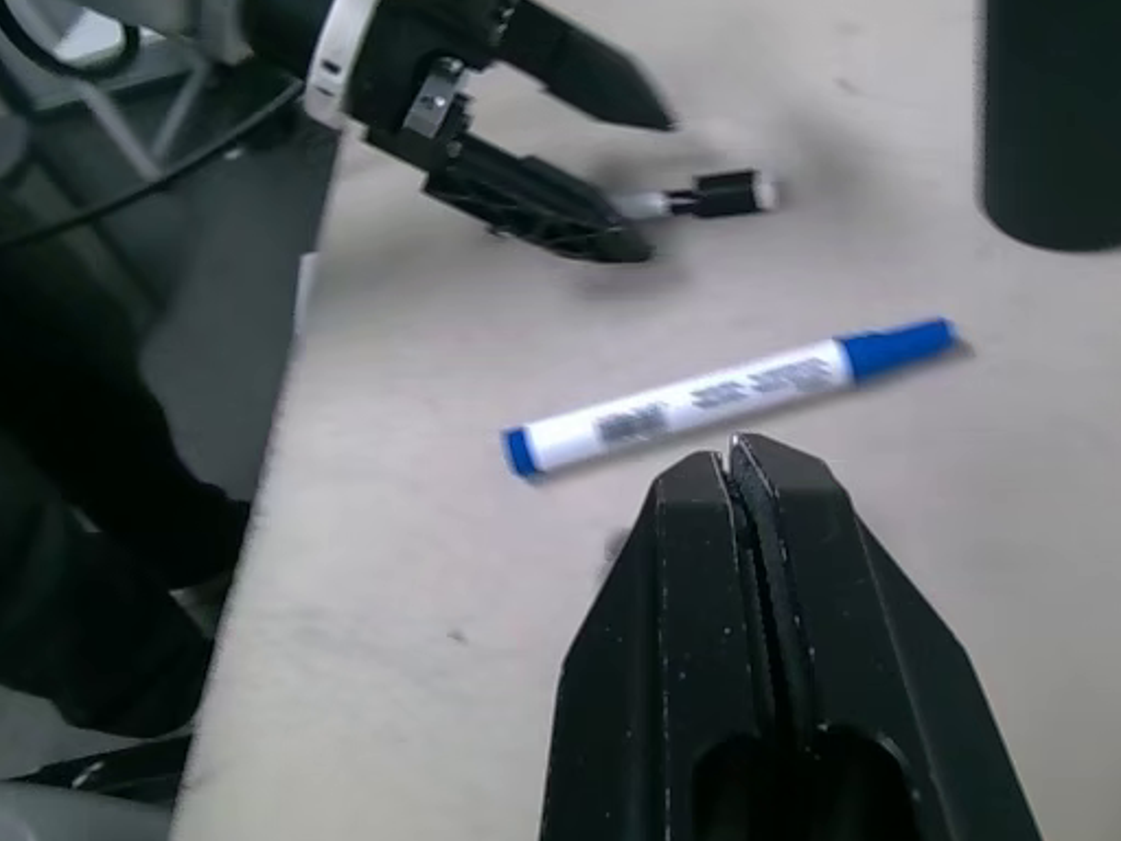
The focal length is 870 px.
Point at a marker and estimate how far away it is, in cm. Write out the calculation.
Position in the image: (844, 362)
Edges: (506, 457), (953, 332)
Size in pixels = sqrt((953 - 506)^2 + (457 - 332)^2) = 464 px
True size: about 12.5 cm
Distance from the camera = focal length * true size / size in pixels = 870 * 12.5 / 464 = 23.4 cm
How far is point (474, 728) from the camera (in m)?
0.187
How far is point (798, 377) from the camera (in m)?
0.231
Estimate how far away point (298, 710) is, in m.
0.199
